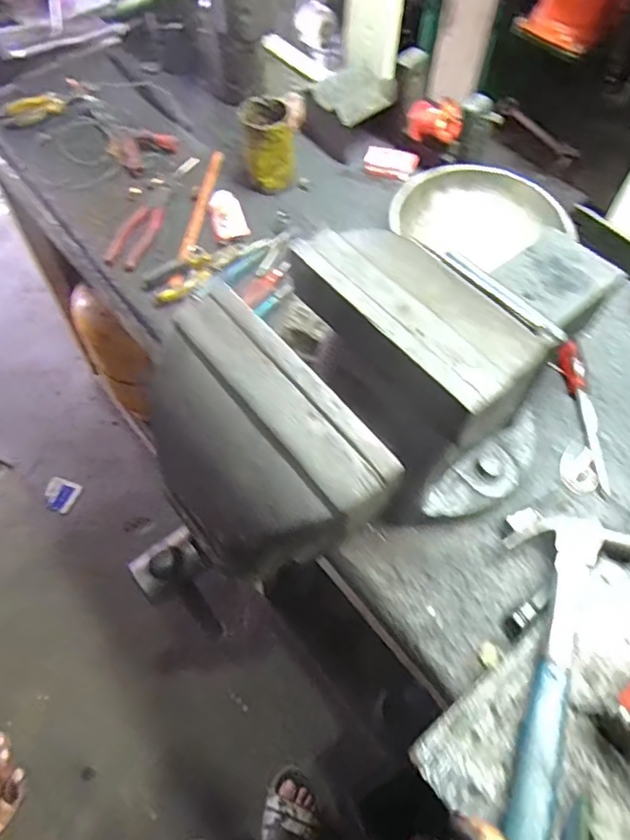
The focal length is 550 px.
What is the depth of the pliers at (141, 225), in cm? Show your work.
Opposite edges: (169, 190), (123, 268)
Physical size across the view ≈ 13.9 cm
Apparent size = √((169 − 123)² + (268 − 190)²) = 91 px
Distance = focal length × physical size ÷ apparent size = 550 × 13.9 ÷ 91 = 84.0 cm
